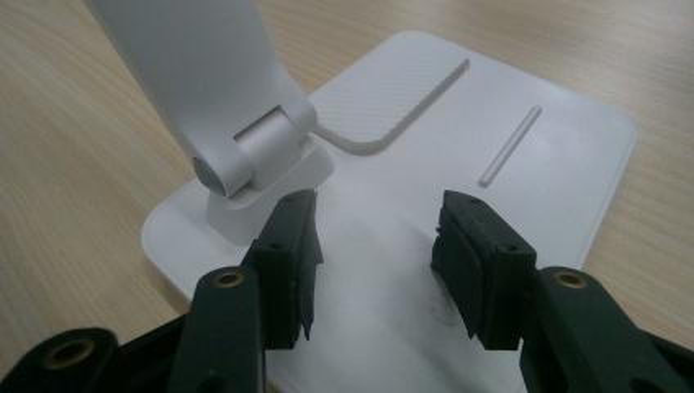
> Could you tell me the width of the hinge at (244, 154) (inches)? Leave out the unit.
0.7
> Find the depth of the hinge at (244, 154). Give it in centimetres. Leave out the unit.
10.0
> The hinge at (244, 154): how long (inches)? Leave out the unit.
1.3
